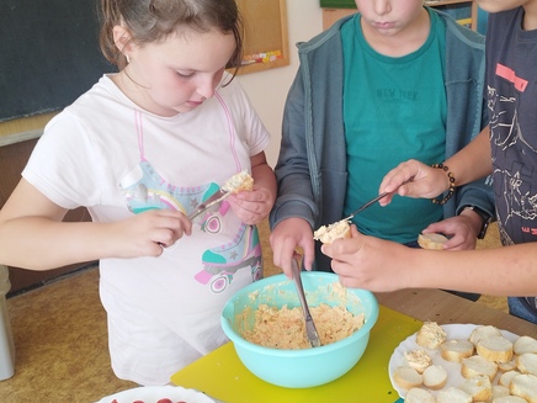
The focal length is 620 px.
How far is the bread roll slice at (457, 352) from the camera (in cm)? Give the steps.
Edges: (439, 351), (474, 351)
Physical size ≈ 5.5 cm
Size in pixels = 474 − 439 = 35 px
Depth = focal length × physical size ÷ size in pixels = 620 × 5.5 ÷ 35 = 97.4 cm
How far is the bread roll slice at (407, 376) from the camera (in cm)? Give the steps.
Edges: (392, 377), (422, 377)
Physical size ≈ 4.5 cm
Size in pixels = 422 − 392 = 30 px
Depth = focal length × physical size ÷ size in pixels = 620 × 4.5 ÷ 30 = 93.0 cm
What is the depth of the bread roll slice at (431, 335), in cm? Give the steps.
Edges: (416, 335), (446, 335)
Physical size ≈ 5.0 cm
Size in pixels = 446 − 416 = 30 px
Depth = focal length × physical size ÷ size in pixels = 620 × 5.0 ÷ 30 = 103.3 cm
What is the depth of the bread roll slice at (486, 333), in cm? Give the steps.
Edges: (469, 340), (498, 329)
Physical size ≈ 5.2 cm
Size in pixels = √((498 − 469)² + (340 − 329)²) = 31 px
Depth = focal length × physical size ÷ size in pixels = 620 × 5.2 ÷ 31 = 104.0 cm
